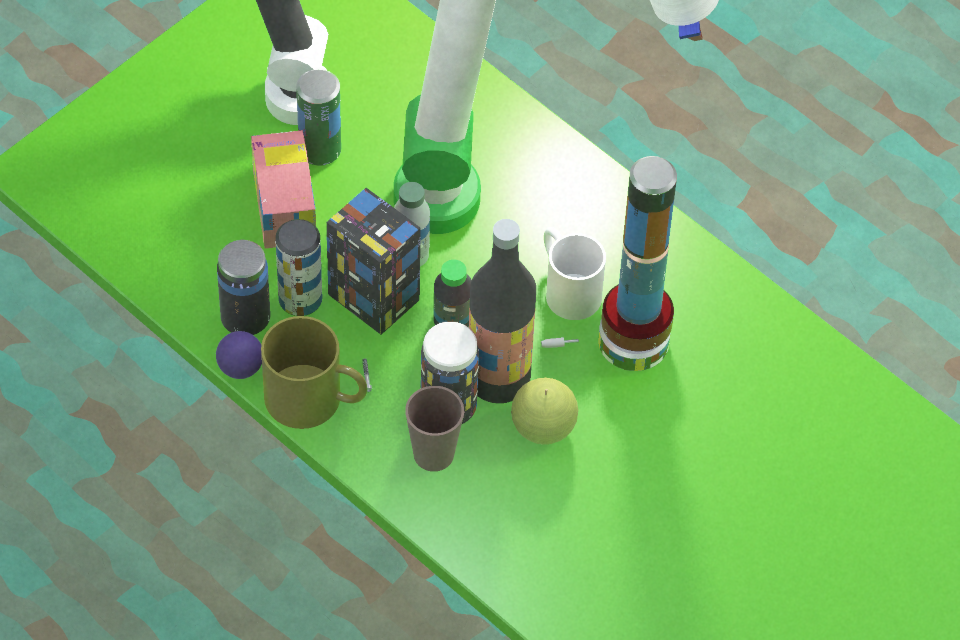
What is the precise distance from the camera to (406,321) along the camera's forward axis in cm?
388.3

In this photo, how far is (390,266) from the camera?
12.376 feet

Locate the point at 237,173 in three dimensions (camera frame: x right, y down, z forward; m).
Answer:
(-0.301, -0.182, 4.001)

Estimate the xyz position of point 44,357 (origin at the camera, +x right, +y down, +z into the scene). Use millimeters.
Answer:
(-638, 55, 4718)

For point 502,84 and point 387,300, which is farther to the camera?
point 502,84

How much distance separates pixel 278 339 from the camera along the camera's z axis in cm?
377.6

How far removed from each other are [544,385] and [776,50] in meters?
1.465

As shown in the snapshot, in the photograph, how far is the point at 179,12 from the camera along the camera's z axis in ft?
16.689

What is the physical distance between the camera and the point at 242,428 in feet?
15.279

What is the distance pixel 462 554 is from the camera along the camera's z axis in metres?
3.704

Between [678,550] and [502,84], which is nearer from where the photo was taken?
[678,550]

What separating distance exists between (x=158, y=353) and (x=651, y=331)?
114.7 centimetres

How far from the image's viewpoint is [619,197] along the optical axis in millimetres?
3994

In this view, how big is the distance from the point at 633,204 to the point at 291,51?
56.0 cm

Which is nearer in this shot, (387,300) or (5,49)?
(387,300)

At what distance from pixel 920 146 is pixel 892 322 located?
1.100 ft

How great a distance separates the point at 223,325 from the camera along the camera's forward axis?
3865 mm
